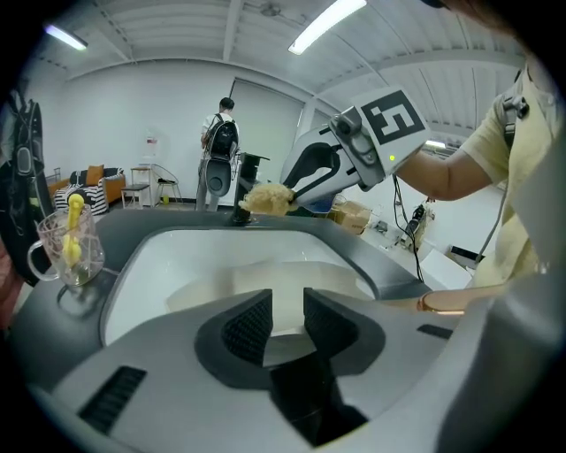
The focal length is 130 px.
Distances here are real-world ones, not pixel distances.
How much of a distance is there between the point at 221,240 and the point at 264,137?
2.891 m

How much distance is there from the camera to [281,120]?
96.32 inches

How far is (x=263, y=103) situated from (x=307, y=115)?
975mm

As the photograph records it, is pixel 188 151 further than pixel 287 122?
No

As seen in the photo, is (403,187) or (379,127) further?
(403,187)

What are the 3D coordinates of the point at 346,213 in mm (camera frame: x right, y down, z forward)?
(1202, -224, 2530)

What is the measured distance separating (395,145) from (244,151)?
291.4cm

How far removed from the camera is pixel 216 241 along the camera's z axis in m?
0.296

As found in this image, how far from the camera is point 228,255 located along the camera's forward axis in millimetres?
286

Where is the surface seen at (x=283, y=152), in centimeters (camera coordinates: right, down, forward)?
(-5.8, -163.6, 280.2)

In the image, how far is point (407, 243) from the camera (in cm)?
299.1

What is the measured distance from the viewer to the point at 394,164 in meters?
0.104

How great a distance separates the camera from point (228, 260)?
276mm

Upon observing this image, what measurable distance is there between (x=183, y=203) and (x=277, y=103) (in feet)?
9.137

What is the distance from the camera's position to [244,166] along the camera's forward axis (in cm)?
29.9

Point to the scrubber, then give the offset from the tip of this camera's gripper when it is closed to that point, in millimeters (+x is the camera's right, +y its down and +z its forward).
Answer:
[264, 196], offset (-32, -85, 39)

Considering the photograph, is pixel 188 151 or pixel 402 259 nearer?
pixel 188 151

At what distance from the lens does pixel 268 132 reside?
246.3cm
